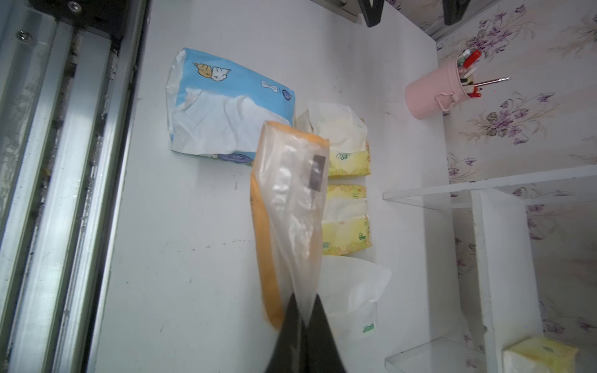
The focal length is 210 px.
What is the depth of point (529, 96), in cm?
50.1
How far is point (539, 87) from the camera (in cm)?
48.7
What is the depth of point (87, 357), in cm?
19.0
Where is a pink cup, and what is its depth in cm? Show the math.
Location: (434, 94)
Endpoints: (427, 74), (446, 110)
Apparent size = √((446 - 427)² + (110 - 74)²) = 41 px
Actual size ≈ 9.1 cm
Distance from the camera = focal length × actual size / apparent size = 210 × 9.1 / 41 = 46.6 cm
